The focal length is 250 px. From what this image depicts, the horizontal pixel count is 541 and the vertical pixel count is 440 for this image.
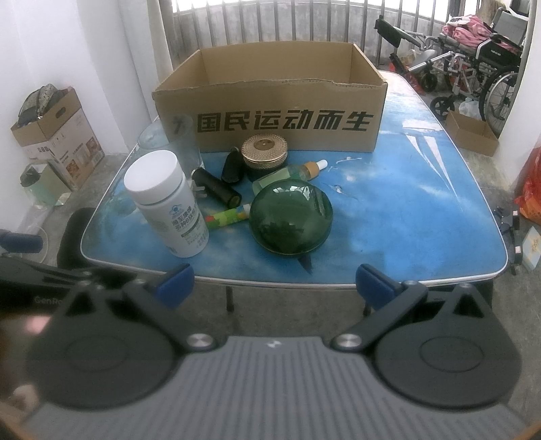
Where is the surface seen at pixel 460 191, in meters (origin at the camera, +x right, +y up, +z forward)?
(0.270, 0.025, 0.295)

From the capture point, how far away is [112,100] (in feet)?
3.24

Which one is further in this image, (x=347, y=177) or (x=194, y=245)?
(x=347, y=177)

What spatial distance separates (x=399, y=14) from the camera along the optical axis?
145.6cm

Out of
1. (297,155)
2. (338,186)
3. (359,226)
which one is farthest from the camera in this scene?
(297,155)

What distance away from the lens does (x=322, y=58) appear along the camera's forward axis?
430mm

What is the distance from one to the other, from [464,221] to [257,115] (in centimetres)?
30.9

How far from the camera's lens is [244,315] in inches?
26.26

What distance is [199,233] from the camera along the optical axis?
0.25 m

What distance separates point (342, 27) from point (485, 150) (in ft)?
5.01

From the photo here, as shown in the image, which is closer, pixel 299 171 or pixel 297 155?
pixel 299 171

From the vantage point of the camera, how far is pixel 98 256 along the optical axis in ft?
0.86

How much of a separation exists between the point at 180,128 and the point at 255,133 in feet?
0.36

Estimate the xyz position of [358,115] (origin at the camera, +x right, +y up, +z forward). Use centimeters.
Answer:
(10.8, 11.9, 29.8)

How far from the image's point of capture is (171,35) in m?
1.40

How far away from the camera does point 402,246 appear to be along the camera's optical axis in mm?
250

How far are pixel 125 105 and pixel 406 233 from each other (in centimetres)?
138.2

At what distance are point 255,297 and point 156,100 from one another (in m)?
0.58

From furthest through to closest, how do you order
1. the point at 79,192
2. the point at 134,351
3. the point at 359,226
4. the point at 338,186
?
1. the point at 79,192
2. the point at 338,186
3. the point at 359,226
4. the point at 134,351

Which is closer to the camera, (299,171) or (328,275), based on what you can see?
(328,275)

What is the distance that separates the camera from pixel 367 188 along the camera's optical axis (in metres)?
0.31

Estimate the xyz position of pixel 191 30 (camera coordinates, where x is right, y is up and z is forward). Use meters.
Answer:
(-0.804, 1.699, 1.884)

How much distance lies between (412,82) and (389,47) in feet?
1.80
